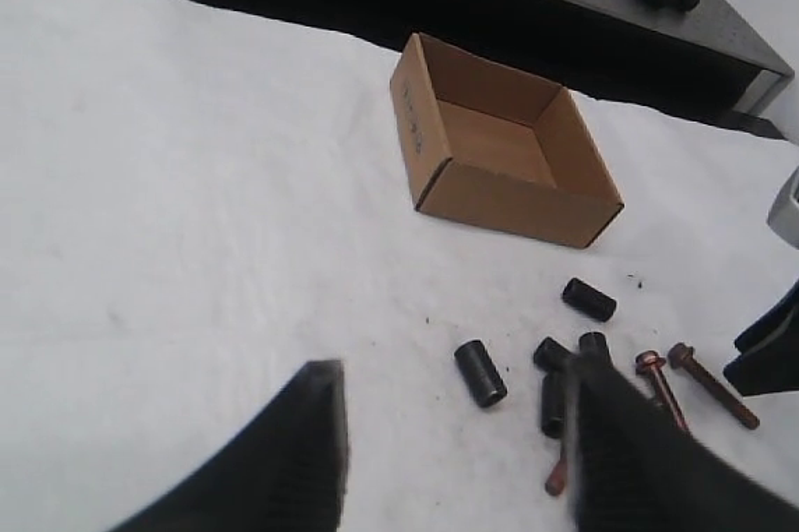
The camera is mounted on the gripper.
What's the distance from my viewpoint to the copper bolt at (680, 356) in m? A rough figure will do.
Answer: 0.47
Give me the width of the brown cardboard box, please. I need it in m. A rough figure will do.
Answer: 0.18
